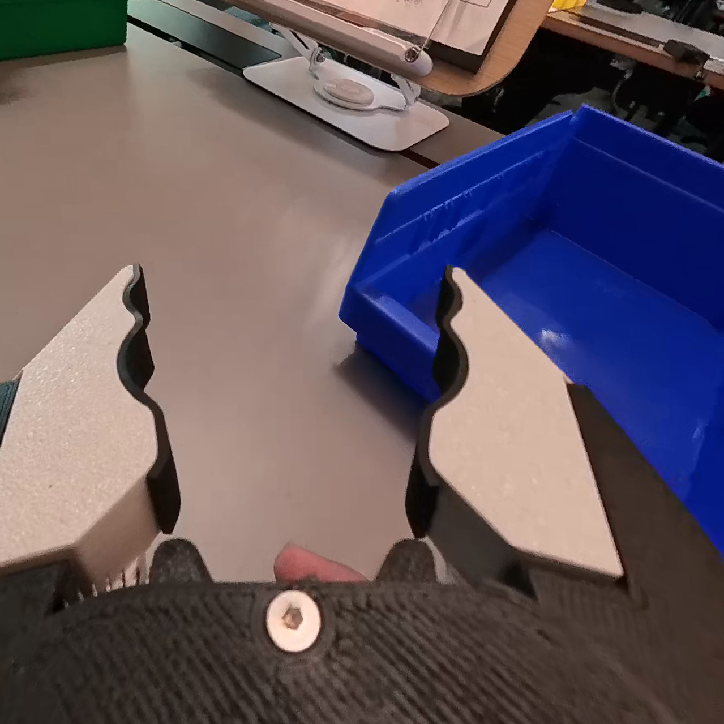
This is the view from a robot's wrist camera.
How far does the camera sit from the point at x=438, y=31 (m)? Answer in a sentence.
The camera sees the point at x=438, y=31 at a depth of 0.357 metres.
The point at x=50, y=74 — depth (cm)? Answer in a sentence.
The distance between the lens and the point at x=50, y=74 is 37.7 centimetres.
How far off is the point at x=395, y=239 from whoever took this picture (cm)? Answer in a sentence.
The distance from the camera to the point at x=395, y=239 is 24.1 centimetres.
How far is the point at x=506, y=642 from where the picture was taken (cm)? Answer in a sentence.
The camera is separated from the point at x=506, y=642 by 5.5 centimetres.
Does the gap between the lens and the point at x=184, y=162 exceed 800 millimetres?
No.
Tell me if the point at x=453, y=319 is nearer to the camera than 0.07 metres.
No.
